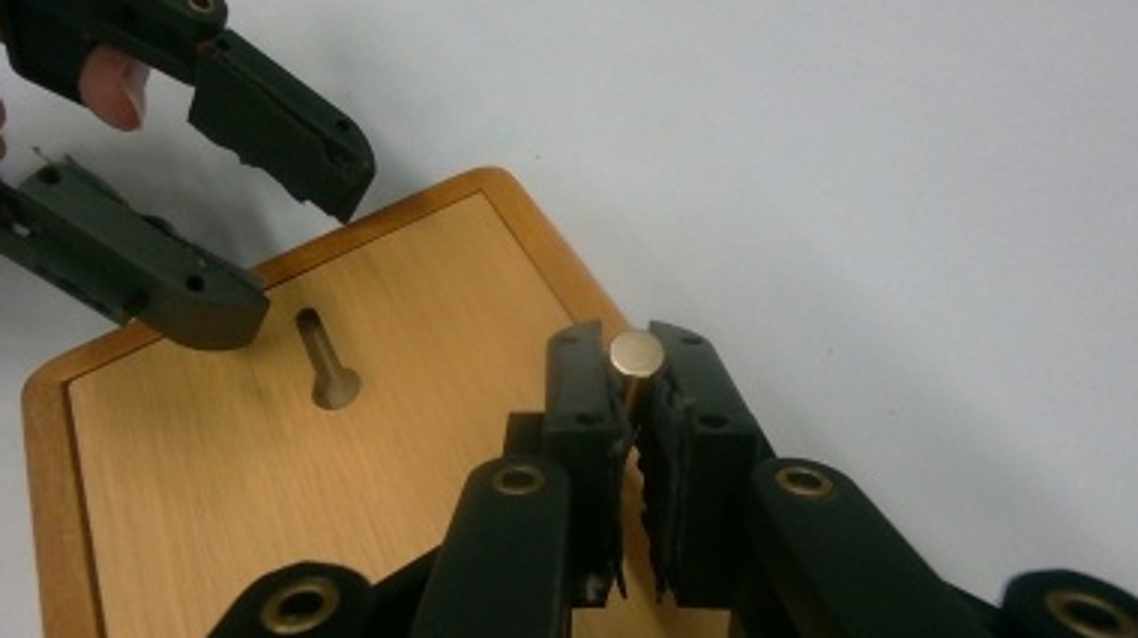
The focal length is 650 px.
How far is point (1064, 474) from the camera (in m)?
0.14
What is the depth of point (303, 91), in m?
0.14
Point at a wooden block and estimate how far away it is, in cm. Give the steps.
Pixel: (208, 480)
Edges: (40, 573), (577, 258)
Size in the image = √((577 − 40)² + (573 − 258)²) = 623 px
Actual size ≈ 12.5 cm
Distance from the camera = focal length × actual size / size in the image = 650 × 12.5 / 623 = 13.0 cm
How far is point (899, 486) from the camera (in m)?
0.14
